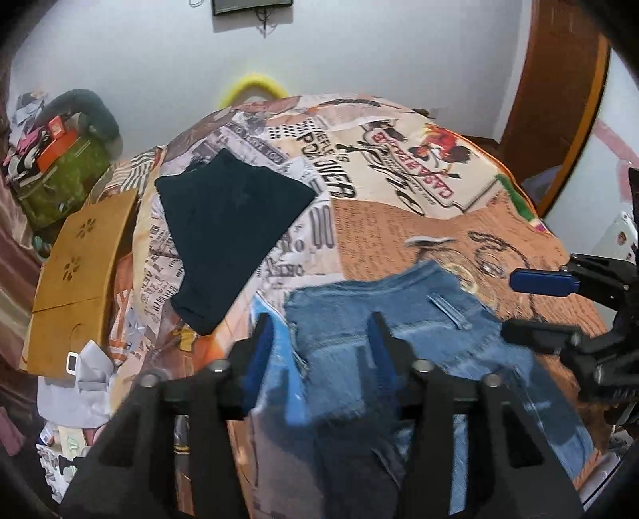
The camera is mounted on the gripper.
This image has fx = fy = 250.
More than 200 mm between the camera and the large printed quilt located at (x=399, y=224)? Yes.
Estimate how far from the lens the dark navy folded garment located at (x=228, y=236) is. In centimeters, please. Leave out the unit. 35.5
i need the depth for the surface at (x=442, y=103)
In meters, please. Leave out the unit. 1.406
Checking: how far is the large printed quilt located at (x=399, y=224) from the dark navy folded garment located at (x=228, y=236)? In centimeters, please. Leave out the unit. 25.6
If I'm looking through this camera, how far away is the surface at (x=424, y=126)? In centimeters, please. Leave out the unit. 54.5
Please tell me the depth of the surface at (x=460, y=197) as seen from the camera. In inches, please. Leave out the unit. 16.8
